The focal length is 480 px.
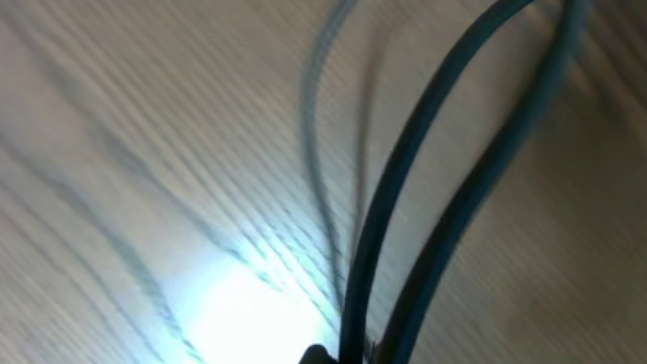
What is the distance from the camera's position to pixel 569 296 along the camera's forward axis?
0.765 feet

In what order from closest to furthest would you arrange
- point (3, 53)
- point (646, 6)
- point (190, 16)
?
1. point (646, 6)
2. point (190, 16)
3. point (3, 53)

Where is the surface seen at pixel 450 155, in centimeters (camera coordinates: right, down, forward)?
(6.4, -1.3, 24.0)

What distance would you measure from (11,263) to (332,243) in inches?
7.53

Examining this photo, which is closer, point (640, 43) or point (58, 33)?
point (640, 43)

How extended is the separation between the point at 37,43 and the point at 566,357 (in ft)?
1.09

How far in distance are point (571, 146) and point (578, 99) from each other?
0.02m

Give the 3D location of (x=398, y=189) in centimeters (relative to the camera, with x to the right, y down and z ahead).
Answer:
(3.9, 0.4, 24.5)

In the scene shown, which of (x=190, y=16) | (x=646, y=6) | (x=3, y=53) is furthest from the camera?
(x=3, y=53)

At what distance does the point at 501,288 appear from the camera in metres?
0.24

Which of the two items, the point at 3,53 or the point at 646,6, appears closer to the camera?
the point at 646,6

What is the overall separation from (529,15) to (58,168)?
266 millimetres

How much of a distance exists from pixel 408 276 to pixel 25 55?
0.24 m

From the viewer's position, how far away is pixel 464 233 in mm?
240

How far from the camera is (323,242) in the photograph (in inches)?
10.00

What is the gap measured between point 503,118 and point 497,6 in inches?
2.15

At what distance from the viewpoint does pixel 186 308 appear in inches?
10.58

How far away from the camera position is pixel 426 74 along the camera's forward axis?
0.792 feet

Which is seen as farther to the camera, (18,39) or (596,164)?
(18,39)

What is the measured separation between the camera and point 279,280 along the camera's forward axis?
0.850ft

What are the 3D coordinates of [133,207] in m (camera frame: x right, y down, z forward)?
(-0.105, 0.014, 0.272)

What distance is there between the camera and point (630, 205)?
226 millimetres

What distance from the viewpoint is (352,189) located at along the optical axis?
250 millimetres
